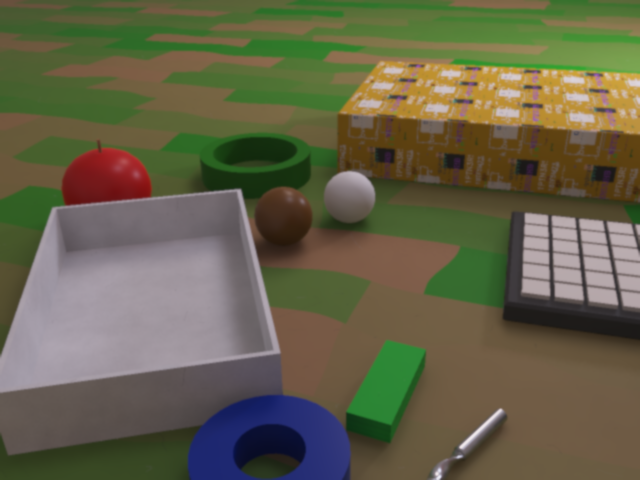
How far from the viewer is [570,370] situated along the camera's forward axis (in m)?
0.36

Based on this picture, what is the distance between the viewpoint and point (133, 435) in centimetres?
32.4

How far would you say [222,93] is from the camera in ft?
2.77

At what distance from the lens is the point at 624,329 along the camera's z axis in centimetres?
38.2

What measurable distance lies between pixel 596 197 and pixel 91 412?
430mm

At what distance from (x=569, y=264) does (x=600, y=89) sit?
0.907 ft

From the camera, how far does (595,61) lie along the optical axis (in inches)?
37.59

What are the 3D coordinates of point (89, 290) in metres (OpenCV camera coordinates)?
(-0.151, 0.033, 0.435)

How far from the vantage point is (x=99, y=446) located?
0.32 metres

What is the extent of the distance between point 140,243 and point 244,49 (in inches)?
25.50

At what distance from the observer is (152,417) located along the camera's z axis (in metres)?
0.32

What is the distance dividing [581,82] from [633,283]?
1.018ft

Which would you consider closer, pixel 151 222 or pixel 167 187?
pixel 151 222

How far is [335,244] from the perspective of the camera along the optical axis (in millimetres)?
491

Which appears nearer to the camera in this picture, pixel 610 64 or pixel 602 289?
pixel 602 289

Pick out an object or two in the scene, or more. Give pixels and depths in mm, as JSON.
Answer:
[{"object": "ball", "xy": [349, 197], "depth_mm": 496}, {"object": "tray", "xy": [134, 317], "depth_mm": 407}]

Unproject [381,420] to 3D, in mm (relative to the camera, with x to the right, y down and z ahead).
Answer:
(29, 86, 314)
